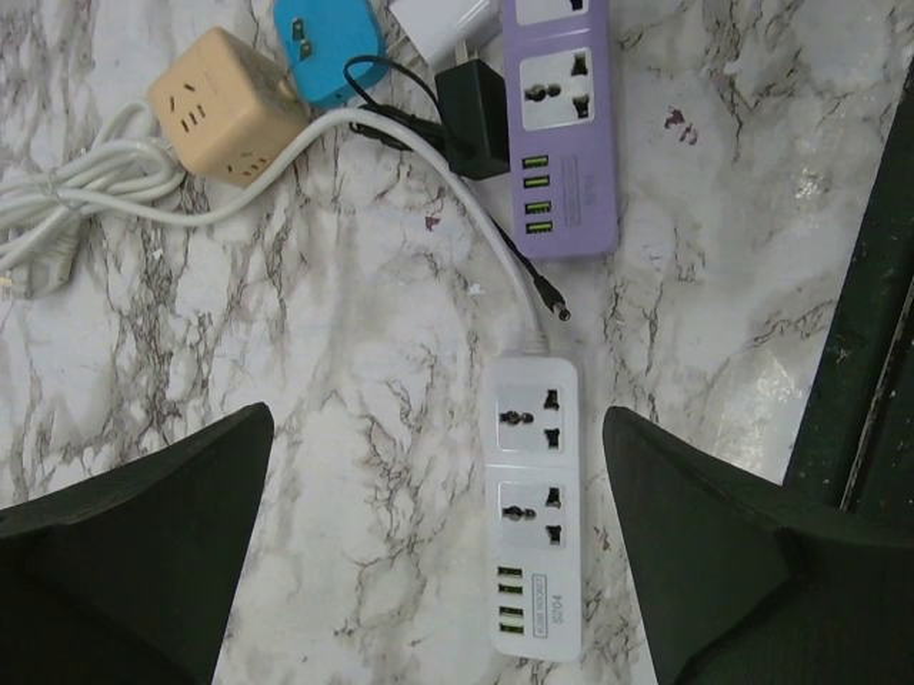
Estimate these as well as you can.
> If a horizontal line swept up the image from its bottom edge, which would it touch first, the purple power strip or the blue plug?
The purple power strip
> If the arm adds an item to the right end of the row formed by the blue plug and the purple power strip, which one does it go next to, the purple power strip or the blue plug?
The purple power strip
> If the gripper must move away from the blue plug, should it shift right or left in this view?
Right
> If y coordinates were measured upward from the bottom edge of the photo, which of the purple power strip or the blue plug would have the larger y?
The blue plug
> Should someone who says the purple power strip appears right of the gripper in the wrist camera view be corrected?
No
